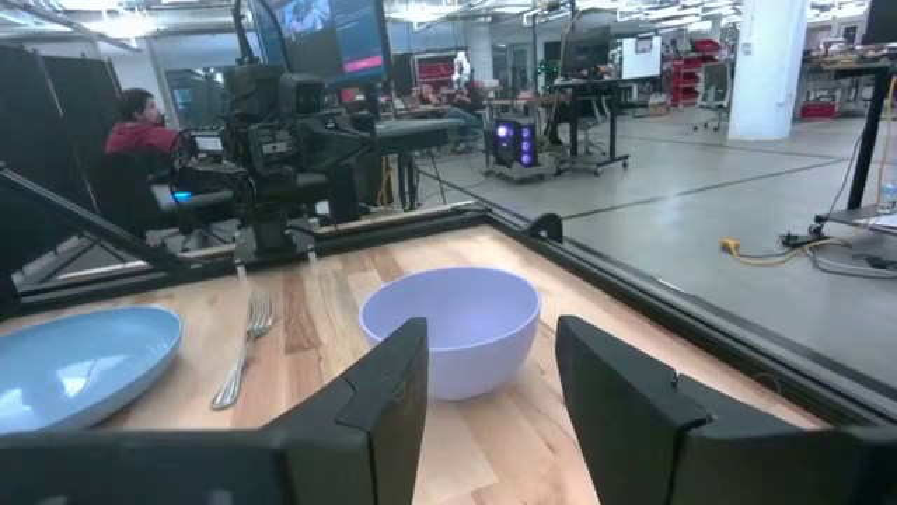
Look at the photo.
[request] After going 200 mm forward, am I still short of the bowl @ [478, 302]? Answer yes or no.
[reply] Yes.
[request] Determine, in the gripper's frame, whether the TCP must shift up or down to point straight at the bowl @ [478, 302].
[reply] Down.
